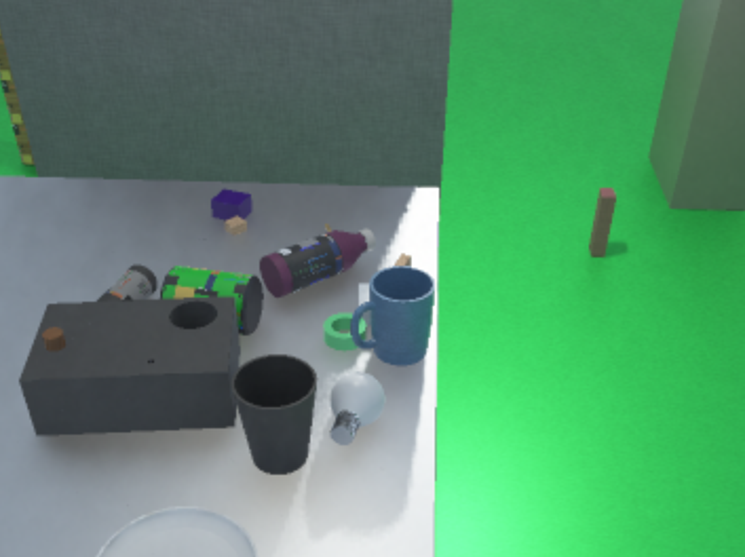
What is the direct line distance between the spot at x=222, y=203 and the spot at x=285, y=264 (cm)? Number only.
23.5

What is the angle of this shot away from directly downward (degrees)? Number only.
57

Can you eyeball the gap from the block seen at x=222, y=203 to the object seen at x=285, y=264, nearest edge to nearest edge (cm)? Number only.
16.2

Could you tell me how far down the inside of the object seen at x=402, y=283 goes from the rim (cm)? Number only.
8.7

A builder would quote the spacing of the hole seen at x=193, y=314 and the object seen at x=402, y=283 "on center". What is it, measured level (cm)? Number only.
23.9

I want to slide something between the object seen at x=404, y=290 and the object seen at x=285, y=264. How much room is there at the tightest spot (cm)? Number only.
12.5

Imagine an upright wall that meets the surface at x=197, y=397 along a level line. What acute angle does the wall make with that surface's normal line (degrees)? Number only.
90

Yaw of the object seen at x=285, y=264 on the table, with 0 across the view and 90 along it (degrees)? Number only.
37

